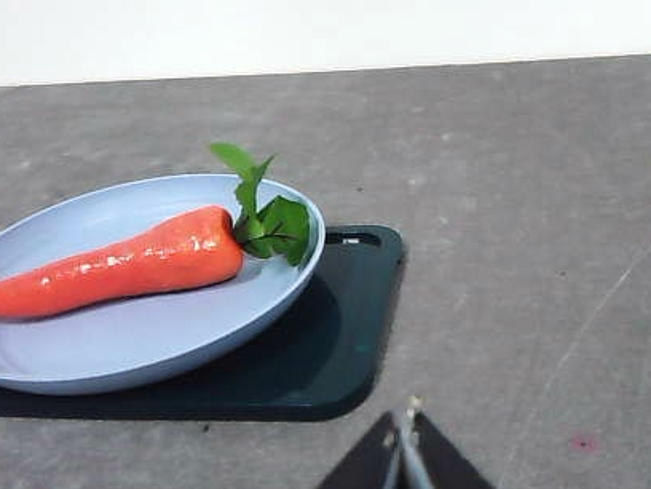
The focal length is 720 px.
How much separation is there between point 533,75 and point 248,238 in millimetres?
407

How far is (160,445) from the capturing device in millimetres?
316

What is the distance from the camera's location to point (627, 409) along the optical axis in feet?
0.944

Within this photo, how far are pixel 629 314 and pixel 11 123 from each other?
0.624 m

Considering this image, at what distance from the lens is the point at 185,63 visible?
0.818 meters

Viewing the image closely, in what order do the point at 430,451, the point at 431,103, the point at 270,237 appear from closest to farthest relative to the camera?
the point at 430,451 → the point at 270,237 → the point at 431,103

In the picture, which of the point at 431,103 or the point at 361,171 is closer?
the point at 361,171

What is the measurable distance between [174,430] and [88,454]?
3.6 cm

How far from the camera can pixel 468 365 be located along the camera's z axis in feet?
1.080

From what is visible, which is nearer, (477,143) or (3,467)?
(3,467)

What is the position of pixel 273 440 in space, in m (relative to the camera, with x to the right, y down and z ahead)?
(-0.022, 0.084, 0.307)

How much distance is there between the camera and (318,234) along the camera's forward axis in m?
0.384

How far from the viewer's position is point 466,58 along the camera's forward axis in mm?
745

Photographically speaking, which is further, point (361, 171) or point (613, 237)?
point (361, 171)

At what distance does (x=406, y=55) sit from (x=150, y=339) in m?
0.489

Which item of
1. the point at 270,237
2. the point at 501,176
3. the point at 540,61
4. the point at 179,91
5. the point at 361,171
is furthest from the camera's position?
the point at 179,91

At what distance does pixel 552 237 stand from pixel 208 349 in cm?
21.6

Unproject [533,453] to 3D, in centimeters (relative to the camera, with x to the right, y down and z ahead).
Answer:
(8.3, 8.3, 27.6)

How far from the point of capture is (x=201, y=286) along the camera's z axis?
0.403 m

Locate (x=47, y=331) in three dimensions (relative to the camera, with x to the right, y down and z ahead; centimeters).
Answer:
(-14.2, 4.5, 38.7)

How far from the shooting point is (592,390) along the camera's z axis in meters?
0.302

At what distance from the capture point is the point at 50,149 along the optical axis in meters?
0.671

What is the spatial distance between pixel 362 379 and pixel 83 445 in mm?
125
